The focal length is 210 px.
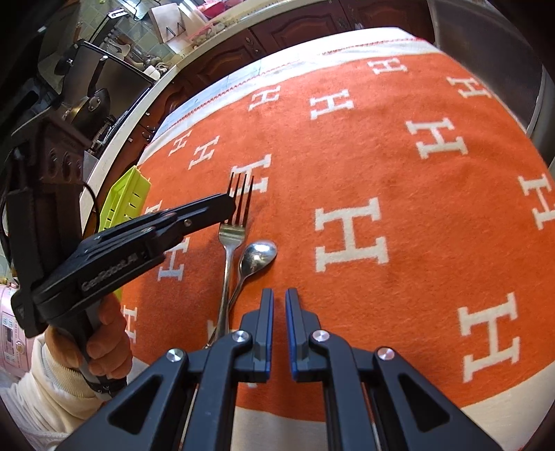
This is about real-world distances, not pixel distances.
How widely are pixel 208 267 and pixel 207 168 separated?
0.414 ft

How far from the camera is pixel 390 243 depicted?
0.114 meters

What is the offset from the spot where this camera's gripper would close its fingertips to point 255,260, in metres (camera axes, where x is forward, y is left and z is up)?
(0.018, 0.017, 0.022)

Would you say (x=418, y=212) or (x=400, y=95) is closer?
(x=418, y=212)

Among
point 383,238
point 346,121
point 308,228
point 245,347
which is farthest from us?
point 346,121

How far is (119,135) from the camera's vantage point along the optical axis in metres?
0.403

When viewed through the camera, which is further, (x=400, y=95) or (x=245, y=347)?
(x=400, y=95)

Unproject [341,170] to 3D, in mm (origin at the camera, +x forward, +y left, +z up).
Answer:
(149, -47, 52)

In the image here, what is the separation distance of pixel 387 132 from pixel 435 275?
0.386 ft

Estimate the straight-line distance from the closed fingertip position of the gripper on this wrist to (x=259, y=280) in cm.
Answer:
2.3

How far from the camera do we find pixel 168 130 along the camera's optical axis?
390 millimetres

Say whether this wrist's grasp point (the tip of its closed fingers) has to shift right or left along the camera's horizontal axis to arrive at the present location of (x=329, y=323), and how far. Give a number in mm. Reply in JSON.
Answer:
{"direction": "right", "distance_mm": 28}

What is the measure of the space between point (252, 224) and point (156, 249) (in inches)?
3.40

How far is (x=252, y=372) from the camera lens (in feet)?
0.217

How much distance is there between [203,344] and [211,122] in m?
0.305

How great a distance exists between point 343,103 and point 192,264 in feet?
0.710

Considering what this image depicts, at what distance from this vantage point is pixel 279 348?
120mm

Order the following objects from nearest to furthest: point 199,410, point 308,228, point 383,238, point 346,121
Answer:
point 199,410, point 383,238, point 308,228, point 346,121

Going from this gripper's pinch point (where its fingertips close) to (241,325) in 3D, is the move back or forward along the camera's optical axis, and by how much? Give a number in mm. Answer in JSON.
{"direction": "back", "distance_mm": 39}

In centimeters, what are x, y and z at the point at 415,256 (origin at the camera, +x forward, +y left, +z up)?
(10.4, -7.9, -1.0)

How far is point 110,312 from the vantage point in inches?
4.08

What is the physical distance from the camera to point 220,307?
147 mm

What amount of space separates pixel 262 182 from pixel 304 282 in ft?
0.318

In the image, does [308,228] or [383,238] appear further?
[308,228]

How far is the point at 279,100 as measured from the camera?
0.744 feet

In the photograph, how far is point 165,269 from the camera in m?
0.201

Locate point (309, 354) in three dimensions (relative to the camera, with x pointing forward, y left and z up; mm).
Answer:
(74, -12, -45)
